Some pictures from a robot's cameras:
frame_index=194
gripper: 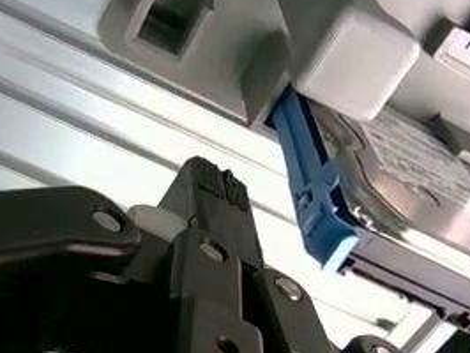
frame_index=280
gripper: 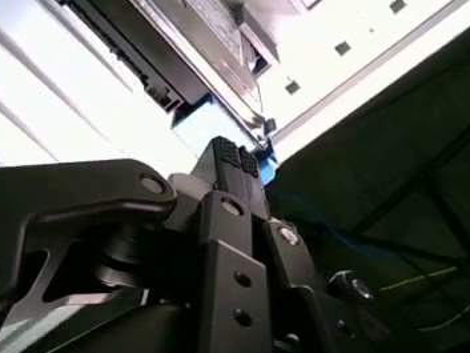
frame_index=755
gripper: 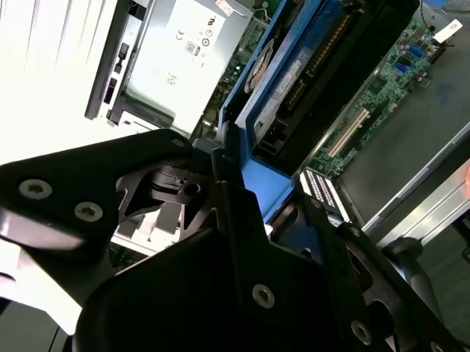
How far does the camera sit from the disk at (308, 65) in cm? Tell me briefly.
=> 12.1 cm from the camera.
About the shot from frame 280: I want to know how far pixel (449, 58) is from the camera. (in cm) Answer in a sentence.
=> Pixel (449, 58) sits about 120.5 cm away.
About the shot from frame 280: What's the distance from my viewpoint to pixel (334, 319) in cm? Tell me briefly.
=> 9.7 cm.
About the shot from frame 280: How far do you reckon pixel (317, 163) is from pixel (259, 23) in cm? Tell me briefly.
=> Roughly 101.4 cm in a straight line.
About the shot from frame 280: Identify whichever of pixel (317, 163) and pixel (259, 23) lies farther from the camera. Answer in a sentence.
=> Pixel (317, 163) is more distant.
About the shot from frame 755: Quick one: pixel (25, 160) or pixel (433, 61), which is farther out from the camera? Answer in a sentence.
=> My answer is pixel (433, 61).
